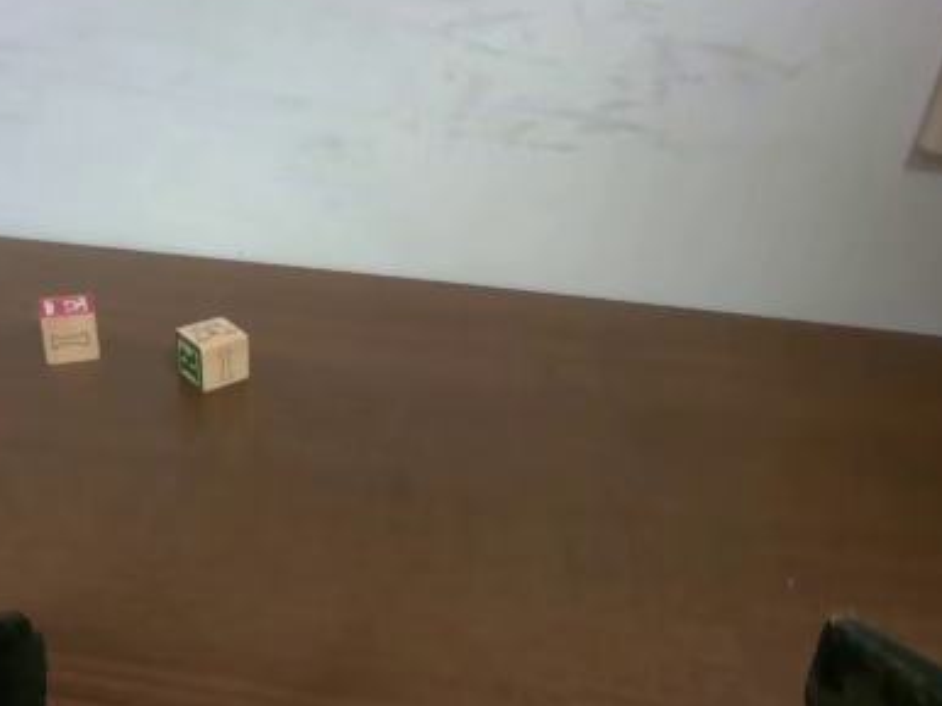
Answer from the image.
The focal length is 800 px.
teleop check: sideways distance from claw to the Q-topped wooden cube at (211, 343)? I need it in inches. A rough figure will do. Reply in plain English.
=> Roughly 5in left.
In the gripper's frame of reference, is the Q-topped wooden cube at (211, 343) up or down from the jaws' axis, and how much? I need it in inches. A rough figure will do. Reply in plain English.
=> The gripper should go 4in down.
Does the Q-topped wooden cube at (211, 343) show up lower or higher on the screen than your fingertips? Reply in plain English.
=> The Q-topped wooden cube at (211, 343) is higher in the picture.
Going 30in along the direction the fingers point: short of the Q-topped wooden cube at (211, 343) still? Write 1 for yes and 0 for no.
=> 0
